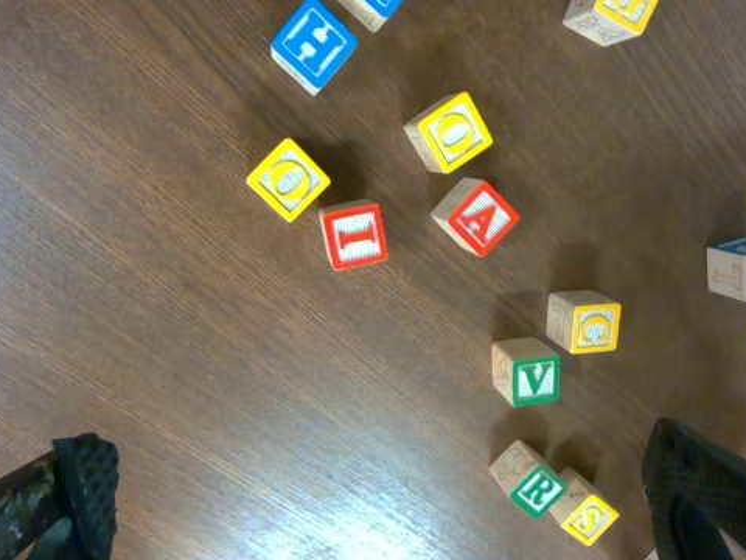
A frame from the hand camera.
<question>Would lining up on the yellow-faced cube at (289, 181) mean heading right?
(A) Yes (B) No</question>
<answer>B</answer>
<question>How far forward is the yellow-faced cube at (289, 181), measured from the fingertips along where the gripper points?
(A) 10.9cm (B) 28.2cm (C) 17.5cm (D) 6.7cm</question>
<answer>C</answer>
